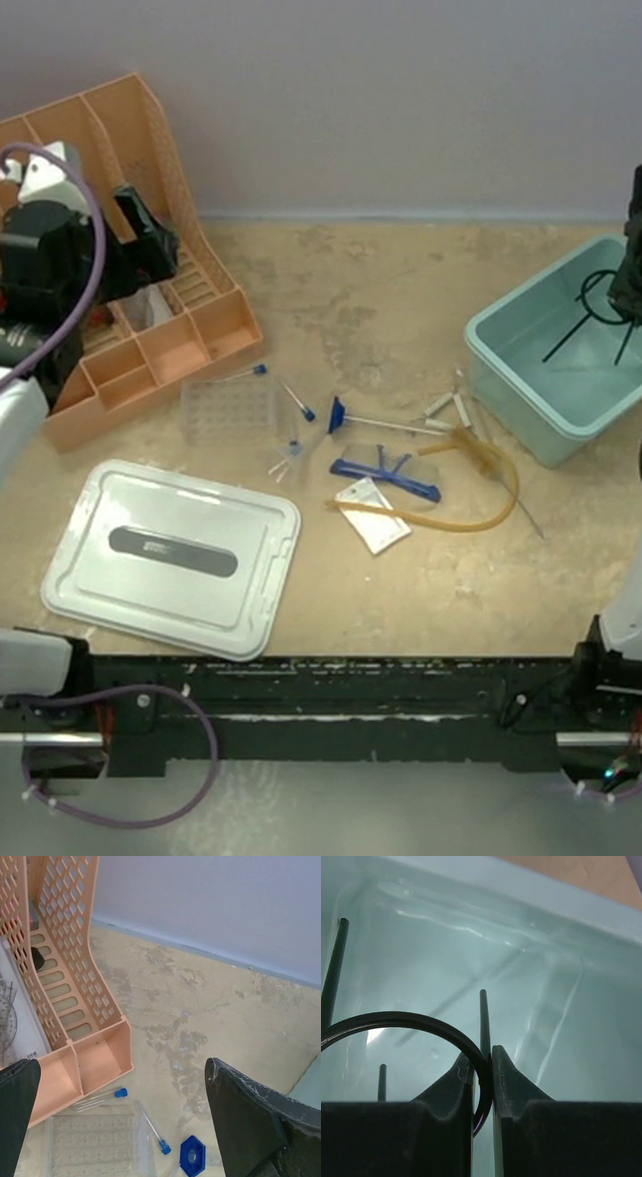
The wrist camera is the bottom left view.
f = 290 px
(1) In a straight line, how far is the peach organizer at (71, 979) from the fingertips?
Solution: 34.3 centimeters.
(2) Looking at the image, how far left or right of the fingertips is the rack at (98, 1146)?
Solution: Left by 4.4 centimeters.
(3) How far ahead of your fingertips is the rack at (98, 1146), counting only the way the gripper faces?
Solution: 5.7 centimeters.
